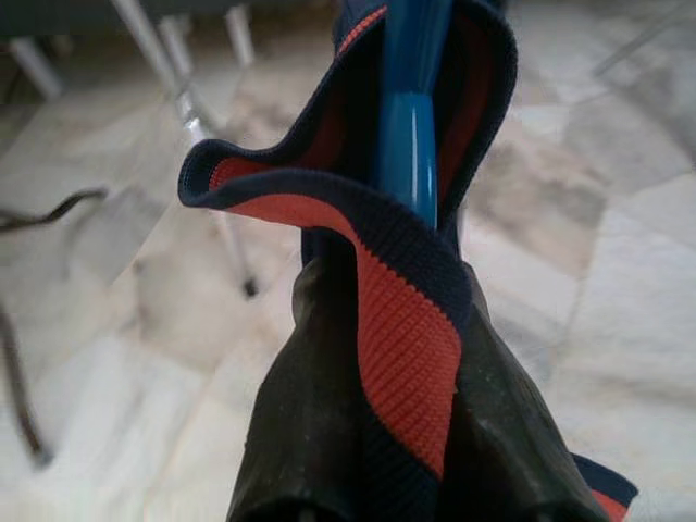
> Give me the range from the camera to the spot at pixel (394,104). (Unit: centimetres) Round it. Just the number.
7
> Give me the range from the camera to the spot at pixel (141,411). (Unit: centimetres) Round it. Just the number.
76
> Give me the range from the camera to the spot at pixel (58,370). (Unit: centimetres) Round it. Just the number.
81
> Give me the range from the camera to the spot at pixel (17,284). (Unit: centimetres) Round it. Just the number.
90
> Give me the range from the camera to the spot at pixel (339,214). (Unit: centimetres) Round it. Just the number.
6
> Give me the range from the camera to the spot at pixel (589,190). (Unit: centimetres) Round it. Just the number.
96
